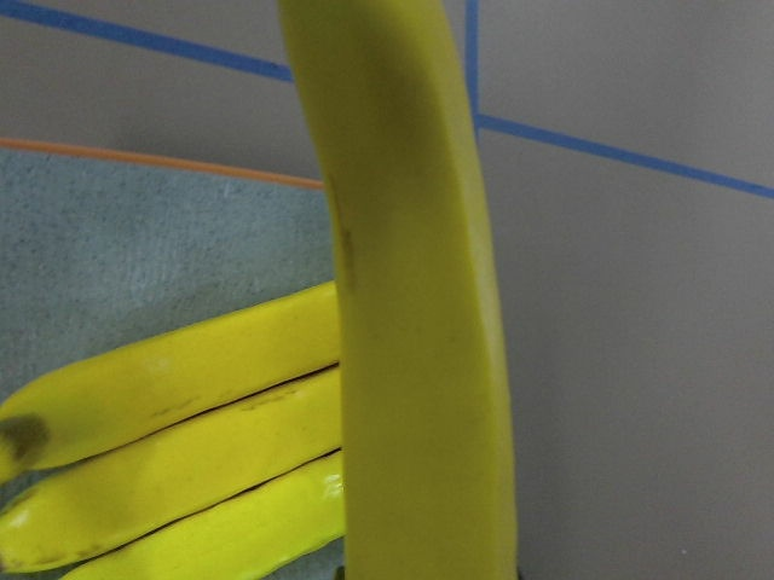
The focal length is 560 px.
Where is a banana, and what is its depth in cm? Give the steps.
Position in the image: (428, 444)
Edge pixels: (339, 296), (495, 278)
Size in pixels = sqrt((495 - 339)^2 + (296 - 278)^2) = 157 px
Actual size: about 3.5 cm
Depth = focal length * actual size / size in pixels = 560 * 3.5 / 157 = 12.5 cm
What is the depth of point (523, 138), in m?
0.35
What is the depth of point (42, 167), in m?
0.20
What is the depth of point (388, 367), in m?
0.12
